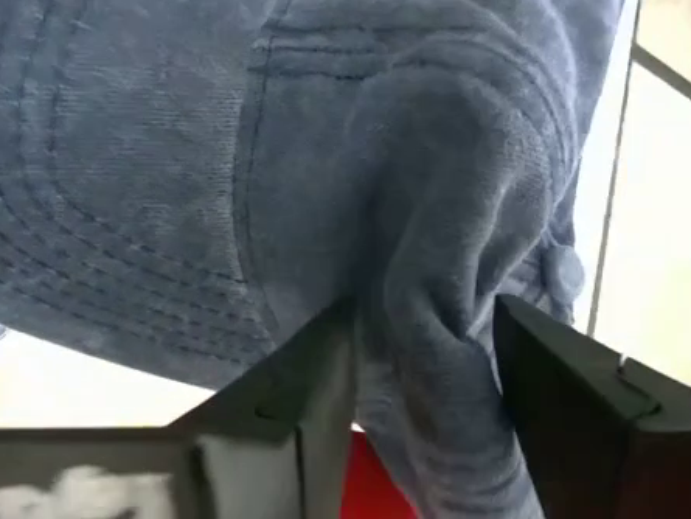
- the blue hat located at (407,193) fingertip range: 0.032 m
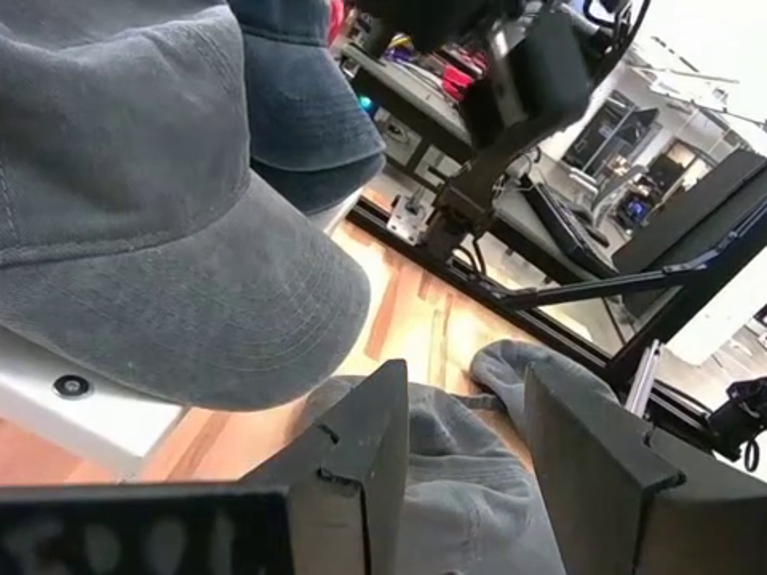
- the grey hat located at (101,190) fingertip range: 0.118 m
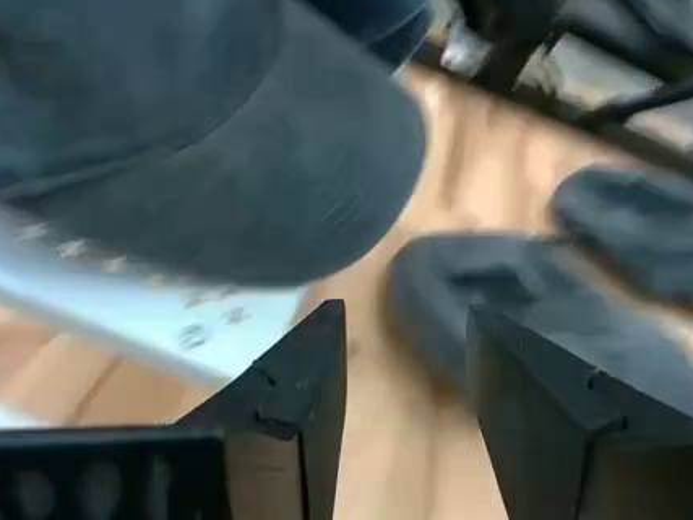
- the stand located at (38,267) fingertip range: 0.151 m
